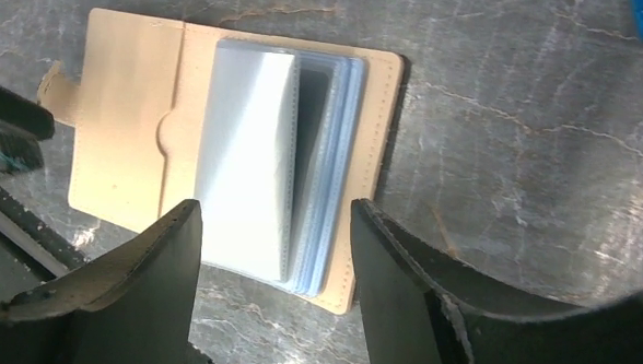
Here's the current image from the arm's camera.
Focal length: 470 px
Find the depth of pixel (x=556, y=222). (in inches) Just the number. 6.3
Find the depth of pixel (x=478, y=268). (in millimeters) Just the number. 173
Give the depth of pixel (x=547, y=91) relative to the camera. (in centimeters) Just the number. 15.7
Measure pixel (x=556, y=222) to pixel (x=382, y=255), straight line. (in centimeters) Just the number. 8.4
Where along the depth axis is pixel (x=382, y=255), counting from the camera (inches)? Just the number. 4.1
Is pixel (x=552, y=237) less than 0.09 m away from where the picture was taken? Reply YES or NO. NO
